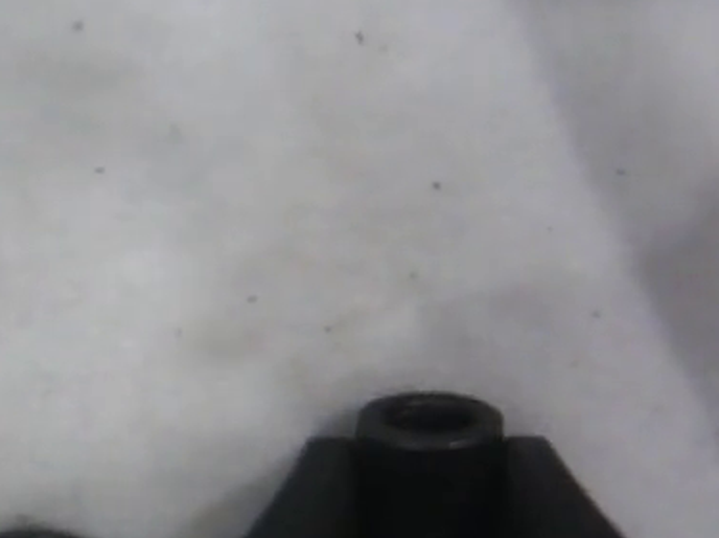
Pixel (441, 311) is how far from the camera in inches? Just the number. 4.8
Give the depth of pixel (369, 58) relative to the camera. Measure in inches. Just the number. 4.4
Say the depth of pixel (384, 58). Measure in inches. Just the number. 4.4
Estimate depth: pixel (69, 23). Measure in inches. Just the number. 4.1
